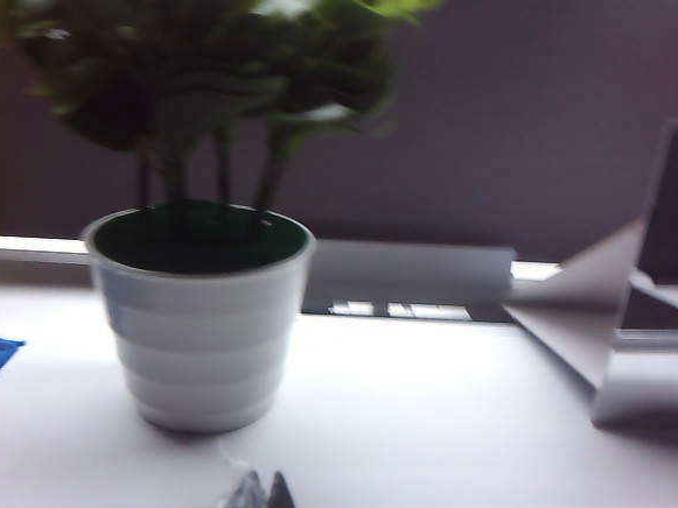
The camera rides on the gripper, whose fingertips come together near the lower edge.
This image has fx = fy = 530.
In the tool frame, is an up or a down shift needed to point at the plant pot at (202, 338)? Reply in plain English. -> Move down.
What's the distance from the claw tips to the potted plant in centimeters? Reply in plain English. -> 23.0 centimeters.
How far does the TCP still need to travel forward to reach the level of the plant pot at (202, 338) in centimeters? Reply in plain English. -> 21.2 centimeters from the fingertips.
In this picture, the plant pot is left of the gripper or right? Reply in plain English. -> The plant pot? left.
